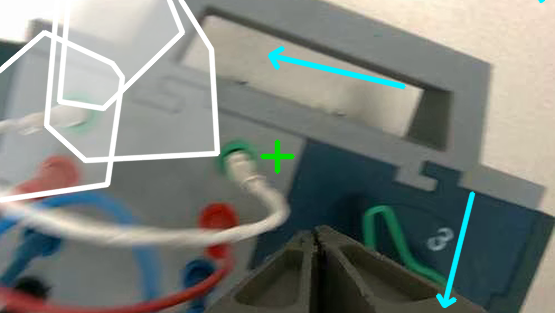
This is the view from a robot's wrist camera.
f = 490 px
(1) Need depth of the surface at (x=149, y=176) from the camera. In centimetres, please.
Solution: Depth: 17.0 centimeters.
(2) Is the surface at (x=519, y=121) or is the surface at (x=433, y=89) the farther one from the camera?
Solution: The surface at (x=519, y=121) sits farther back.
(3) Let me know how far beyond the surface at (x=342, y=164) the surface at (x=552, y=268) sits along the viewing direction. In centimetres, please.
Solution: Looks like 11.9 centimeters.
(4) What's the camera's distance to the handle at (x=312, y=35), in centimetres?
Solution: Roughly 16.8 centimeters.
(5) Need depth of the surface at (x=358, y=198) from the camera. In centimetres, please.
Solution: Approximately 18.1 centimeters.
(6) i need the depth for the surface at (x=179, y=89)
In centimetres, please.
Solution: Looks like 16.7 centimeters.
